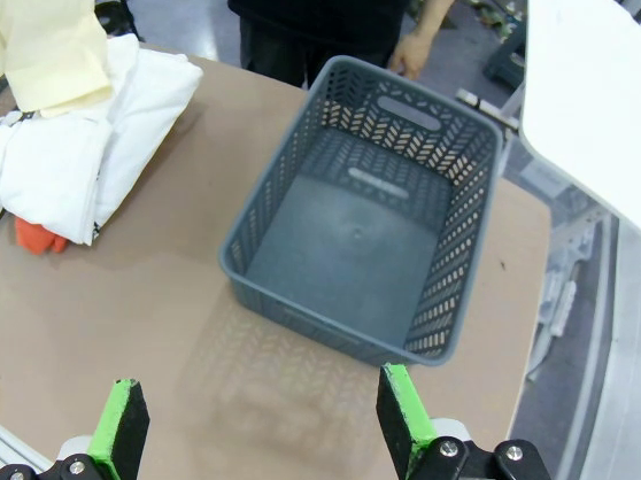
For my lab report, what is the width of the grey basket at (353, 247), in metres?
Looks like 0.220 metres.
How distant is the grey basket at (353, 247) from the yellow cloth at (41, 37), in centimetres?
roughly 42.2 centimetres
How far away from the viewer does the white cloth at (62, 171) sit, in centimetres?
Around 40.2 centimetres.
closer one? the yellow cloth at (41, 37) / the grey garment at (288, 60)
It's the yellow cloth.
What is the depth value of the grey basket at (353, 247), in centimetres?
Estimated at 49.9 centimetres.
